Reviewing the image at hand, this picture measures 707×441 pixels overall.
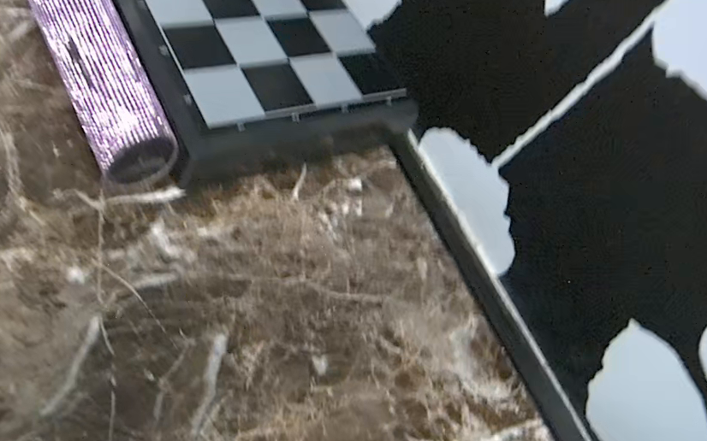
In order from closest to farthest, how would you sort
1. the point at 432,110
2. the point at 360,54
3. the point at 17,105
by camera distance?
the point at 17,105 < the point at 360,54 < the point at 432,110

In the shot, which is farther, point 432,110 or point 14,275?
point 432,110

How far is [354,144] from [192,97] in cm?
10.1

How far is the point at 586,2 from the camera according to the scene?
34.2 cm

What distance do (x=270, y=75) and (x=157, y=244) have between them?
0.106 meters

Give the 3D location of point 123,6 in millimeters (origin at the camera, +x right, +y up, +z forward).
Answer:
(-120, 105, 280)

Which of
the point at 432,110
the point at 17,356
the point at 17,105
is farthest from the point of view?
the point at 432,110

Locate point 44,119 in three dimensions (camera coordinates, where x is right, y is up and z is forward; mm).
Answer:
(-151, 46, 255)

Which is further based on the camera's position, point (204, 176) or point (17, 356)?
point (204, 176)

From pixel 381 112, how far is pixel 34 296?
20.1cm

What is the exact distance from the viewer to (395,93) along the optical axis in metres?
0.340

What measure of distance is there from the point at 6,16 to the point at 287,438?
248 mm

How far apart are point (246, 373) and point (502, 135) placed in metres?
0.231

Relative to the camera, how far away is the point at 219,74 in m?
0.284

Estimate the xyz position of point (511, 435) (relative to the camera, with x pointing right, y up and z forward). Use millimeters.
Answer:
(67, -91, 287)

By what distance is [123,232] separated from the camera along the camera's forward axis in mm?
244

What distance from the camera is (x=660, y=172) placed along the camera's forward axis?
325mm

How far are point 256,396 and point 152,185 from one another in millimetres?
105

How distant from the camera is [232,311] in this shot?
25.0 centimetres

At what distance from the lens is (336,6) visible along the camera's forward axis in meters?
0.363

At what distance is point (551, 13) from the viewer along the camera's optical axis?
0.359 metres

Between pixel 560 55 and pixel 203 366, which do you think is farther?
pixel 560 55

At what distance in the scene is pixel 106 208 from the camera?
24.6 cm
